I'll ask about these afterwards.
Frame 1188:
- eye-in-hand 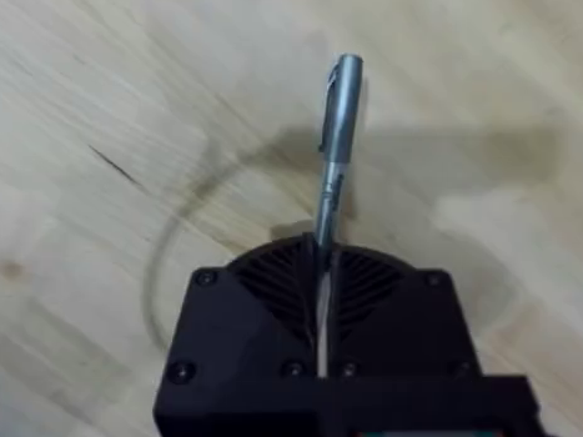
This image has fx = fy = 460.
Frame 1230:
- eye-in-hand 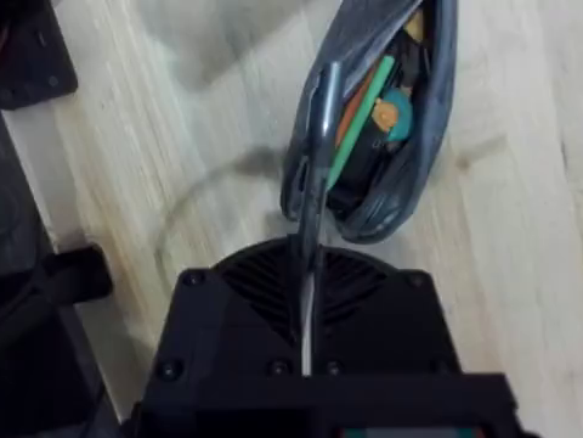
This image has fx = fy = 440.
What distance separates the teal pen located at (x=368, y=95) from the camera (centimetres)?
I'd say 33.4 cm.
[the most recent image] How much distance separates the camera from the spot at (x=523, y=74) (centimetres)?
The depth is 36.1 cm.
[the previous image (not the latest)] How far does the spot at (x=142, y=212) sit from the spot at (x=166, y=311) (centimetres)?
roughly 5.9 cm
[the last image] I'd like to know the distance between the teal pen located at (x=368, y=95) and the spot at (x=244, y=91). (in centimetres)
Around 10.5 cm, point to point.
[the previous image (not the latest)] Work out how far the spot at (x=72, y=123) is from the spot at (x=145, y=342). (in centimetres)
That's roughly 13.1 cm.
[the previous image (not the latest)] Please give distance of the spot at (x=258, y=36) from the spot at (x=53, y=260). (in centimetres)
Around 17.1 cm, point to point.
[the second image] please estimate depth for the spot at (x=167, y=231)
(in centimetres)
Around 39.4 cm.
